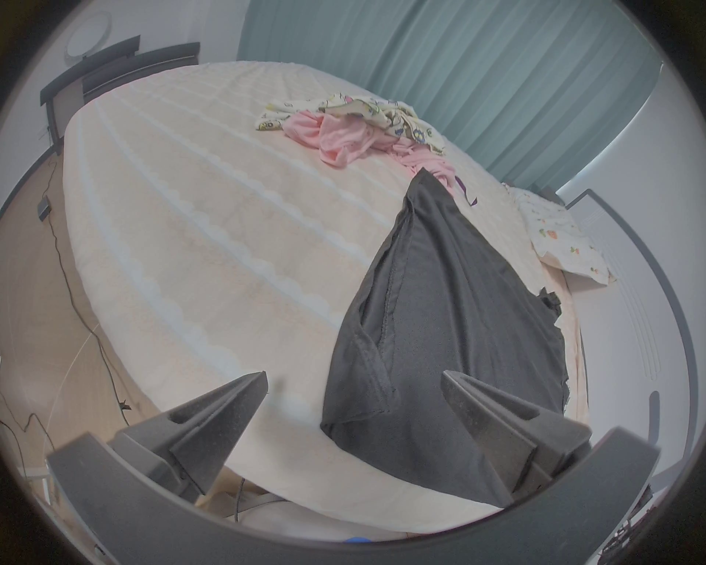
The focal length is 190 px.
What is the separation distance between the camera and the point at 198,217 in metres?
0.151

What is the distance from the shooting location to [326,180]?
9.59 inches

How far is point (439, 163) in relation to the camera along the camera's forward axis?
1.084ft

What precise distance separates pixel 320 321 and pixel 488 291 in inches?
10.48

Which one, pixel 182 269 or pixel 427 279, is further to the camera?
pixel 427 279

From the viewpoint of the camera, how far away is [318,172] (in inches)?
9.66

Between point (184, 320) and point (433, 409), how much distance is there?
0.224 m

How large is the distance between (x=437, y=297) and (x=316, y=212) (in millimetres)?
173

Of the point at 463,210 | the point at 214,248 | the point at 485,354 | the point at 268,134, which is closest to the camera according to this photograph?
the point at 214,248

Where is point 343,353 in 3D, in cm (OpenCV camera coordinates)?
(-0.6, 5.5, 14.3)

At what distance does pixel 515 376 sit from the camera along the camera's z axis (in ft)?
0.684

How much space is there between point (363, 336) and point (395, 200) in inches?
8.87

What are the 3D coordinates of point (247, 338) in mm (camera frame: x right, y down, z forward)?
(-77, 42, 127)

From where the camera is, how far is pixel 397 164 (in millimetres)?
366

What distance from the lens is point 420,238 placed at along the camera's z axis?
251 millimetres

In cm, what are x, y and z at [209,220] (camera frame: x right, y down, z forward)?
(-13.9, -6.0, 15.5)

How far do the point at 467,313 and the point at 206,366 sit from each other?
0.891 ft

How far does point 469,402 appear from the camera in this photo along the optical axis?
6.4 cm

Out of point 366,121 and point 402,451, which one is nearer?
point 402,451

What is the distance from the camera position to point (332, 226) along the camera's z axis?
0.687 feet

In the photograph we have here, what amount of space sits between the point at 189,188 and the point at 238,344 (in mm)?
184

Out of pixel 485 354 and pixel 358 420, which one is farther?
pixel 485 354

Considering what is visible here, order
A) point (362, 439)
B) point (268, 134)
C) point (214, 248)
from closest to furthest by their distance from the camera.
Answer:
1. point (362, 439)
2. point (214, 248)
3. point (268, 134)
